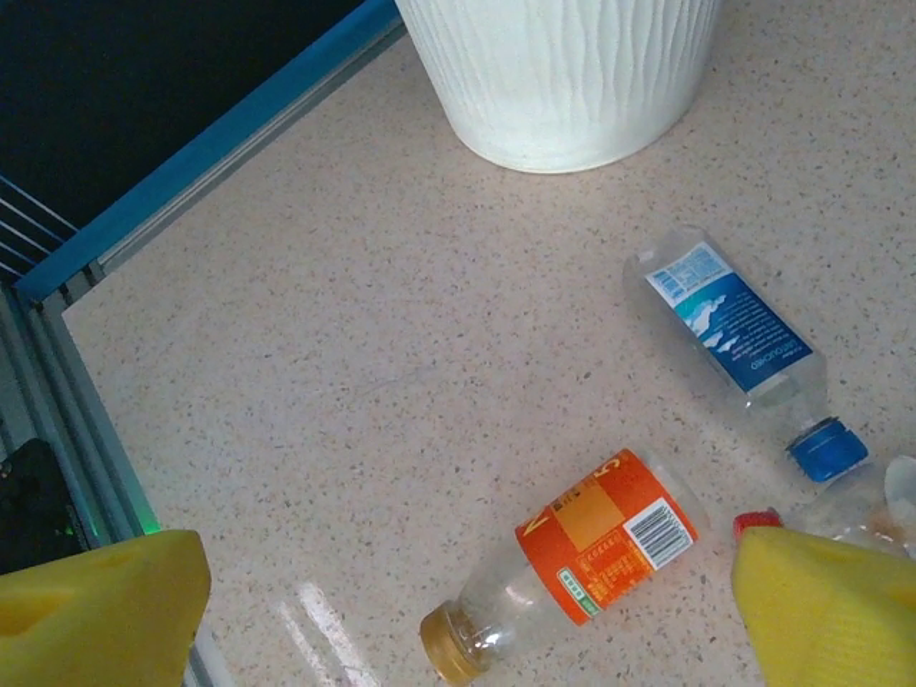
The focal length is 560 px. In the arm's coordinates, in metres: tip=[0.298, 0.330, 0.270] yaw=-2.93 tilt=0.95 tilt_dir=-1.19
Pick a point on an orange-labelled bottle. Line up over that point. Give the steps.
Orange-labelled bottle: pixel (594, 551)
Going straight down, the gripper lands at: (566, 607)
Offset right in the picture: about 0.016 m
Offset up in the picture: about 0.024 m
Picture right, in the arm's axes = (cos(yaw), sin(yaw)) = (cos(-2.93), sin(-2.93)) = (-0.978, -0.210)
Picture up, in the arm's axes = (-sin(yaw), cos(yaw)) = (0.210, -0.978)
Move = offset right * picture right + offset up * picture up = 0.016 * (-0.978, -0.210) + 0.024 * (0.210, -0.978) = (-0.011, -0.027) m
Goal = tip + move = (0.298, 0.330) + (-0.011, -0.027) = (0.287, 0.303) m
Length of the move = sqrt((-0.011)^2 + (-0.027)^2) = 0.029 m
Already lined up (within 0.02 m)? 0.029 >= 0.02, so no
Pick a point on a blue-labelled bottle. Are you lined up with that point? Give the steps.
Blue-labelled bottle: pixel (737, 337)
Going straight down, the gripper lands at: (566, 607)
Offset right in the picture: about 0.104 m
Offset up in the picture: about 0.130 m
Picture right, in the arm's axes = (cos(yaw), sin(yaw)) = (cos(-2.93), sin(-2.93)) = (-0.978, -0.210)
Picture up, in the arm's axes = (-sin(yaw), cos(yaw)) = (0.210, -0.978)
Move = offset right * picture right + offset up * picture up = 0.104 * (-0.978, -0.210) + 0.130 * (0.210, -0.978) = (-0.074, -0.149) m
Goal = tip + move = (0.298, 0.330) + (-0.074, -0.149) = (0.224, 0.181) m
Length of the move = sqrt((-0.074)^2 + (-0.149)^2) = 0.166 m
Lined up (within 0.02 m)? 0.166 >= 0.02, so no
